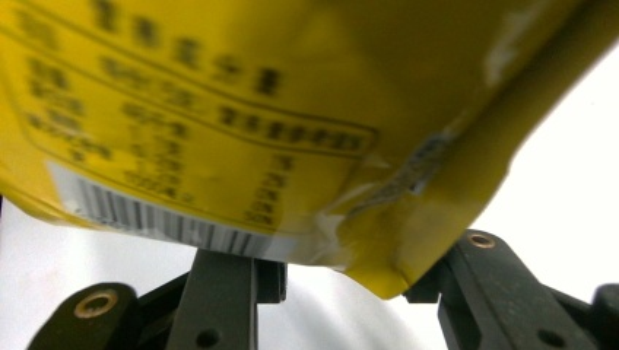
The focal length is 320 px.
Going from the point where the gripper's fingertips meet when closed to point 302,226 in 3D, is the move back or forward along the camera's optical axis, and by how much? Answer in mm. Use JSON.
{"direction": "back", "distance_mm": 55}

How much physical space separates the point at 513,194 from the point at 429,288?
0.098m

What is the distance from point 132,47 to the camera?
1.40 inches

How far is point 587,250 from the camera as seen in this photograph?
4.81 inches

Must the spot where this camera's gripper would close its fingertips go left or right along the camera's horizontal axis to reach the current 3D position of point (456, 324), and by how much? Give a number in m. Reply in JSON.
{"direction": "right", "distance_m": 0.022}

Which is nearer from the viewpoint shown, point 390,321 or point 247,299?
point 247,299

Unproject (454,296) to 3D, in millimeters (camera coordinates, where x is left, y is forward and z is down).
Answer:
(-30, 66, 26)

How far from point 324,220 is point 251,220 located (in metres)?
0.013

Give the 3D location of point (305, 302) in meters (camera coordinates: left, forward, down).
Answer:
(0.001, 0.126, 0.051)

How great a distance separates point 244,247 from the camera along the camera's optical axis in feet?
0.202

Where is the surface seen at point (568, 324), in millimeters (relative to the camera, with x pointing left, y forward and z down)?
(-42, 50, 24)

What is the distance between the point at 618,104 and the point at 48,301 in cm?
30.9

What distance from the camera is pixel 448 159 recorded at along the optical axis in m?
0.050

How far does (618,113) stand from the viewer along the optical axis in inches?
6.73

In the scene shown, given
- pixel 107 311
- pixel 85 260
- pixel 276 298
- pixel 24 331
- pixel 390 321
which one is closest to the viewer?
pixel 107 311

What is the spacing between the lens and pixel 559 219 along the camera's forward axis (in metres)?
0.133

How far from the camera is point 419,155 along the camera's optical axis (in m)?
0.048

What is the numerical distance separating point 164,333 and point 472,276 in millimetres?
60

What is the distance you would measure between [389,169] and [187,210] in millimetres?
34

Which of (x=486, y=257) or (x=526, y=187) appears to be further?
(x=526, y=187)

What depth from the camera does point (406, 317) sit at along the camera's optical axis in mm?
116

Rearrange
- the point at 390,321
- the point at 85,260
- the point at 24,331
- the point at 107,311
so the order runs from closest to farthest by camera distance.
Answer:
the point at 107,311 → the point at 390,321 → the point at 24,331 → the point at 85,260

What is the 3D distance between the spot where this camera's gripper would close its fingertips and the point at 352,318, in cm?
4.9

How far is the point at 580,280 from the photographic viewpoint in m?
0.115

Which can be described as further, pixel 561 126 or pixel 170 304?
pixel 561 126

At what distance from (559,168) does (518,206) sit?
0.034 metres

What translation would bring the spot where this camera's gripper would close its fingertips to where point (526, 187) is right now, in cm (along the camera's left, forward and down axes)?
(-9.2, 3.4, -0.1)
